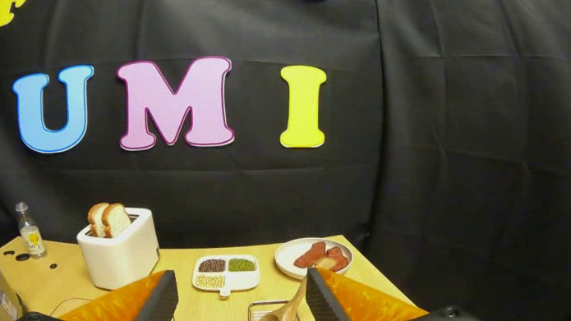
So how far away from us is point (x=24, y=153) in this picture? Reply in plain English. Seen from the camera, point (x=24, y=153) lies at a depth of 540 millimetres.
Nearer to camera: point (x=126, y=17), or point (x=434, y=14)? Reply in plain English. In this photo, of point (x=126, y=17) and point (x=434, y=14), the one closer to the camera is point (x=126, y=17).
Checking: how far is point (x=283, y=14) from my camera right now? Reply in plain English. Point (x=283, y=14) lies at roughly 859 millimetres from the camera.
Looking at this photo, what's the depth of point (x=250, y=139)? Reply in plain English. From the viewpoint of this photo, point (x=250, y=139) is 848 millimetres away.
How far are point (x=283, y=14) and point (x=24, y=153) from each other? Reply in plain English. As the crow flies, point (x=283, y=14) to point (x=24, y=153) is 1099 millimetres.
